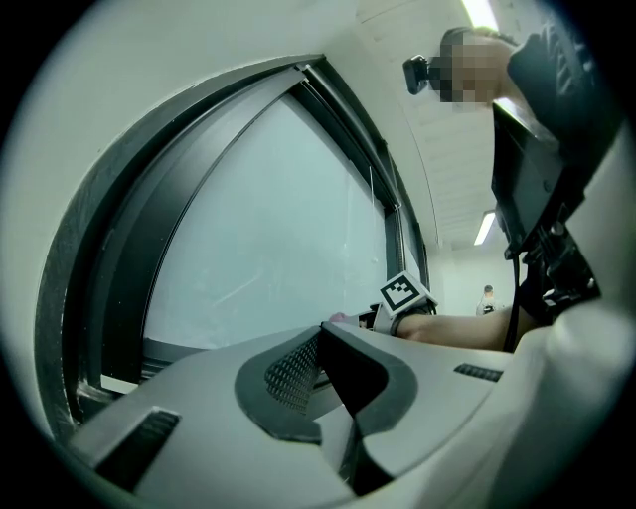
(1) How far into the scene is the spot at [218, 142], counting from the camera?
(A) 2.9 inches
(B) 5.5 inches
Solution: B
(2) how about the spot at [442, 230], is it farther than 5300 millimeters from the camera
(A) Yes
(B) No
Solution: B
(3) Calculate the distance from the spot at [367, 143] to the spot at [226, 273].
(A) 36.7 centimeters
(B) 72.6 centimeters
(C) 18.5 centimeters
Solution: B
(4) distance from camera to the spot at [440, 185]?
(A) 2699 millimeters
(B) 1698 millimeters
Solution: B
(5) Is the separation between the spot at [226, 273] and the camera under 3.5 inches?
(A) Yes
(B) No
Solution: B
